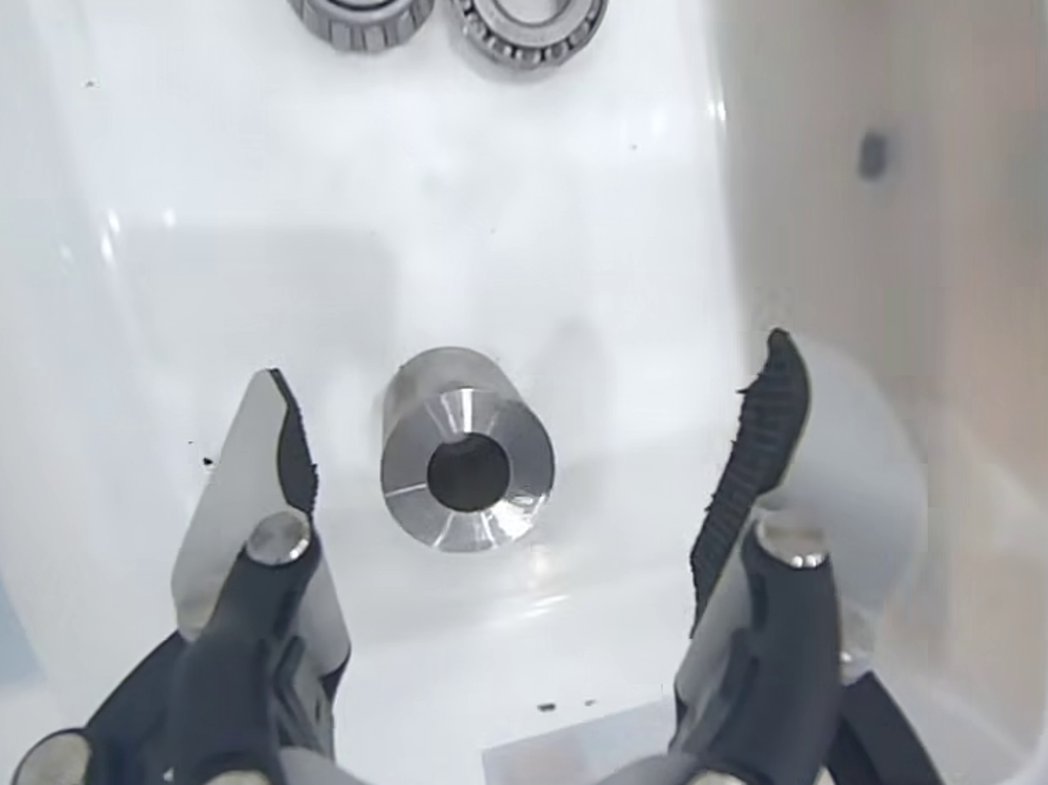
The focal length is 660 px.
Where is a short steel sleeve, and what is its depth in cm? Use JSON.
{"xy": [467, 471], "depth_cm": 14.0}
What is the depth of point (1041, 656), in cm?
12.1
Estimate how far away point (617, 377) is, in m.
0.19
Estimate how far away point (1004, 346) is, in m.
0.12
